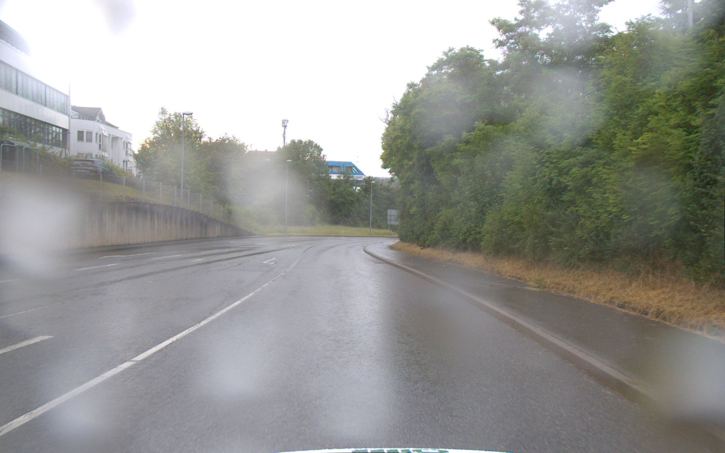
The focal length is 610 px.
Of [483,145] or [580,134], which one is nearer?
[580,134]

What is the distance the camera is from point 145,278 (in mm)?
16544

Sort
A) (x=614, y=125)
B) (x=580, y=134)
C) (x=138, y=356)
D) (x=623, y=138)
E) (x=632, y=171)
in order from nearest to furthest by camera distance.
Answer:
(x=138, y=356), (x=632, y=171), (x=623, y=138), (x=614, y=125), (x=580, y=134)

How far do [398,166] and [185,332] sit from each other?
3811 cm

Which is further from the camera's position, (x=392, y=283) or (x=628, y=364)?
(x=392, y=283)

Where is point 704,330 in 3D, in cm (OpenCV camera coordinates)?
(475, 145, 862)

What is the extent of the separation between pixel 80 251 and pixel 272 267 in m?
9.39

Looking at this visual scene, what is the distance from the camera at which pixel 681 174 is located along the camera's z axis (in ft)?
34.9

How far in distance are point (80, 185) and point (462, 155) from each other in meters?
18.8

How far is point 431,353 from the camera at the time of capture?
7316 millimetres

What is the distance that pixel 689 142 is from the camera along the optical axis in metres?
10.4

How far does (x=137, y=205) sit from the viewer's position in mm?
32232

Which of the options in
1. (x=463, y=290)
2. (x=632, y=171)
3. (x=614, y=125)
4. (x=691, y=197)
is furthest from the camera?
(x=614, y=125)

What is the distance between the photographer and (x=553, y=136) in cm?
2018

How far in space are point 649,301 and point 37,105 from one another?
56271 mm

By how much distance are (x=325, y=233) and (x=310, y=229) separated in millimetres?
2273

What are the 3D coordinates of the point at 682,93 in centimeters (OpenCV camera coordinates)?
(585, -230, 1134)

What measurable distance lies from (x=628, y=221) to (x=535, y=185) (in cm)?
571

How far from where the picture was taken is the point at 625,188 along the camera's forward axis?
12021 millimetres

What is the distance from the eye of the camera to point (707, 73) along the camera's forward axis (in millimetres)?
10661

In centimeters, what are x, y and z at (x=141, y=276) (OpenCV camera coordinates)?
(-627, 142, 1685)

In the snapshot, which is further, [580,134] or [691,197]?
[580,134]

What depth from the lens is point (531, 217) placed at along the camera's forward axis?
57.0 feet
